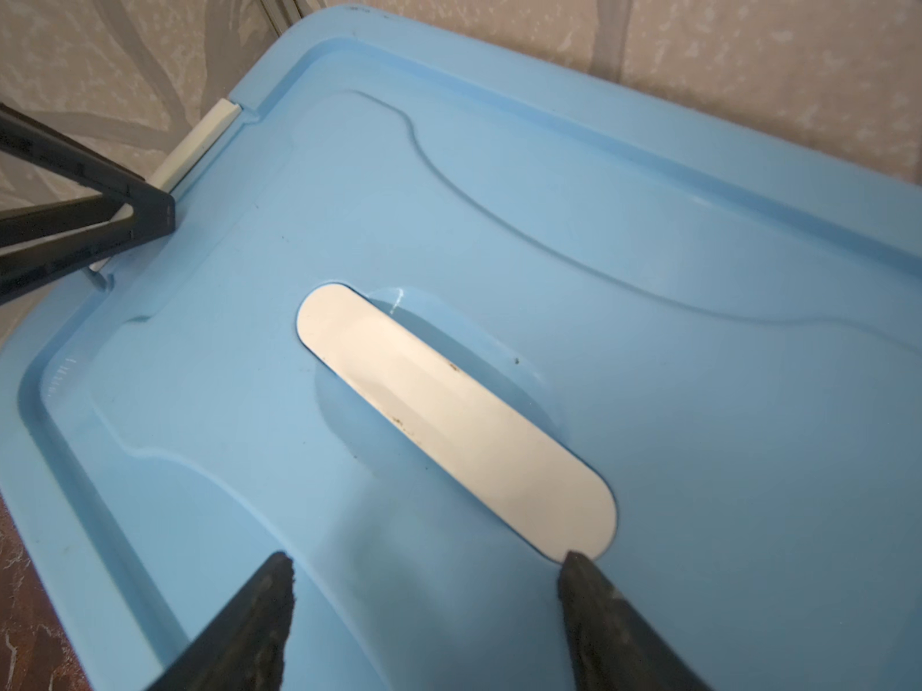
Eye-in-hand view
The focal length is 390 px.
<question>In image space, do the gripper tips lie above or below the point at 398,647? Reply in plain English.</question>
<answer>In the image, the gripper tips are above the point at 398,647.</answer>
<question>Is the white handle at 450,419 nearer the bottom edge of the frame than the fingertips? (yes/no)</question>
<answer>No.</answer>
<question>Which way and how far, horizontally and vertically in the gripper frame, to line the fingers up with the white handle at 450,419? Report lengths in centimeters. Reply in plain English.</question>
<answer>The sideways and vertical offset from the gripper's axis to the white handle at 450,419 is 1.0 cm right and 2.2 cm up.</answer>
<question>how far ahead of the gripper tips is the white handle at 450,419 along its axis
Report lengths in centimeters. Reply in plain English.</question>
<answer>The white handle at 450,419 lies ahead of the gripper tips, along the gripper axis, by 2.7 cm.</answer>
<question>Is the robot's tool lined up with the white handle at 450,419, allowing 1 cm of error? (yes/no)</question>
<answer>no</answer>
